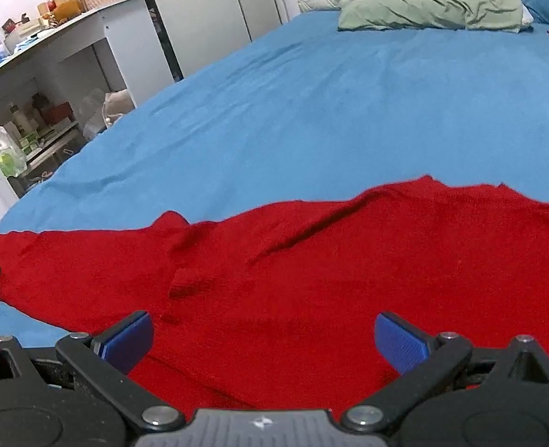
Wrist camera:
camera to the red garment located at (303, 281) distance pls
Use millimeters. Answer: 222
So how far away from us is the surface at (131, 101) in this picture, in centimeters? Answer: 96
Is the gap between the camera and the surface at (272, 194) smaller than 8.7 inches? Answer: No
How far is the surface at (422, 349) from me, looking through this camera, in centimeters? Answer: 9
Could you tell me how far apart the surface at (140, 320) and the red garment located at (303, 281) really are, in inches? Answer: 5
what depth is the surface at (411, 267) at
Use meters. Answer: 0.21
